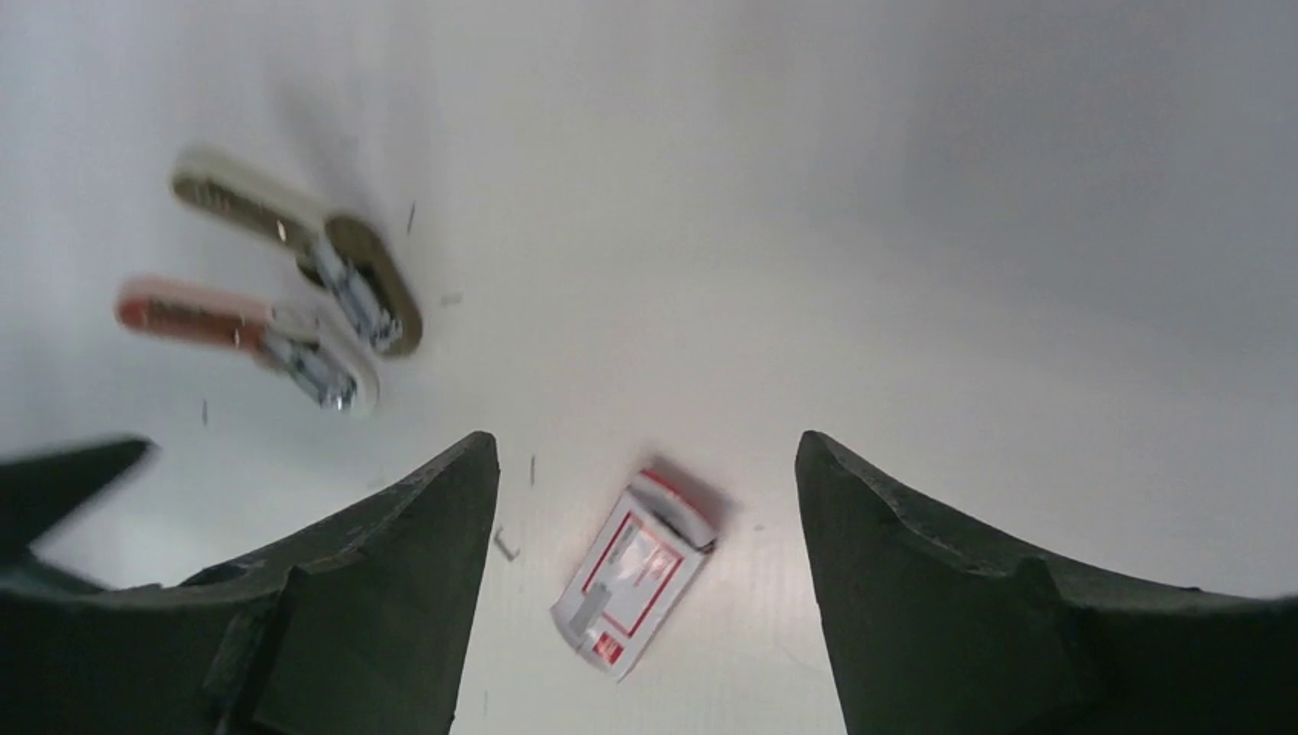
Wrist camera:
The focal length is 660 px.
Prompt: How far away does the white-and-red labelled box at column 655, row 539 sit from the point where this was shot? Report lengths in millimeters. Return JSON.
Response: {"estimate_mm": 232}

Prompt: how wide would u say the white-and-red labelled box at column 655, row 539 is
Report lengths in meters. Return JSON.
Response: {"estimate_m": 0.037}

